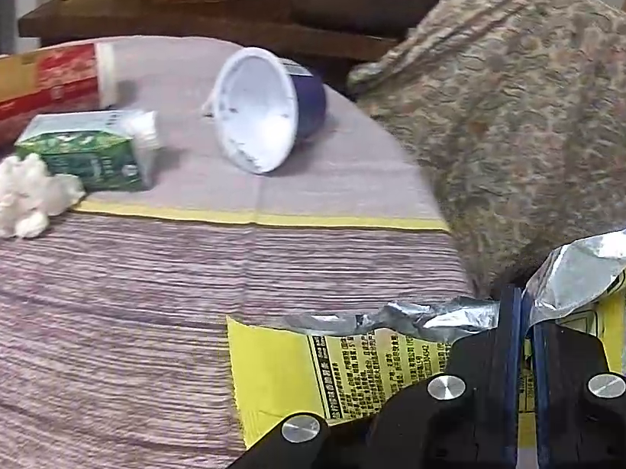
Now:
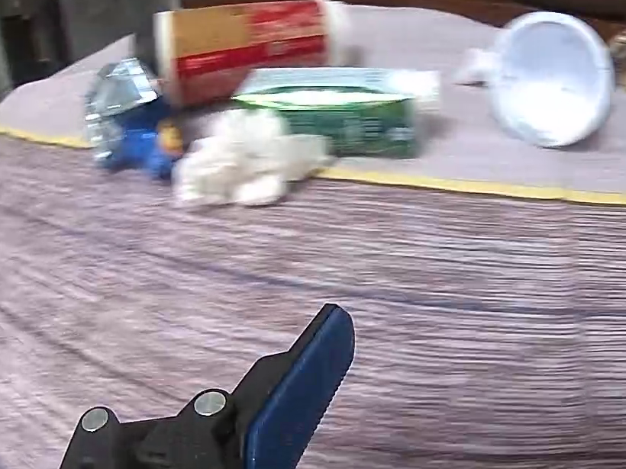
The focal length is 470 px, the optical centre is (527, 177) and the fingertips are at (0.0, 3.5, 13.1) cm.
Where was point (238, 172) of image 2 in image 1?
[14, 210]
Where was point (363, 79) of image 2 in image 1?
[104, 123]
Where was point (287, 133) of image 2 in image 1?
[47, 174]
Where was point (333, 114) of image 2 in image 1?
[81, 156]
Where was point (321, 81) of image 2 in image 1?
[75, 126]
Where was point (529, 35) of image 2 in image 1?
[240, 69]
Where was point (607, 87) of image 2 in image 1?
[298, 115]
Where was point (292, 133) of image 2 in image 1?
[51, 174]
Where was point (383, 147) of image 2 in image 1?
[120, 182]
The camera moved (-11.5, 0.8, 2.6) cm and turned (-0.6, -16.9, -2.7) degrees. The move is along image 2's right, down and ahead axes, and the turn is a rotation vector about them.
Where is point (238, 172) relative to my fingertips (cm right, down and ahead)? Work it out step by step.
In image 1: (14, 210)
Lens distortion: too large to triangulate
Depth ≈ 22.9 cm
Right of the camera ≈ -16.3 cm
Down from the camera ≈ -0.3 cm
Offset = (right, down, depth) − fingertips = (-16.3, -0.3, 22.9) − (0.0, 3.5, 13.1) = (-16.3, -3.8, 9.8) cm
Would the fingertips close on that exact spot? no
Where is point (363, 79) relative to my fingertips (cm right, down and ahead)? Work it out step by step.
In image 1: (104, 123)
Lens distortion: too large to triangulate
Depth ≈ 27.6 cm
Right of the camera ≈ -10.2 cm
Down from the camera ≈ -6.1 cm
Offset = (right, down, depth) − fingertips = (-10.2, -6.1, 27.6) − (0.0, 3.5, 13.1) = (-10.2, -9.6, 14.5) cm
Would the fingertips close on that exact spot? no
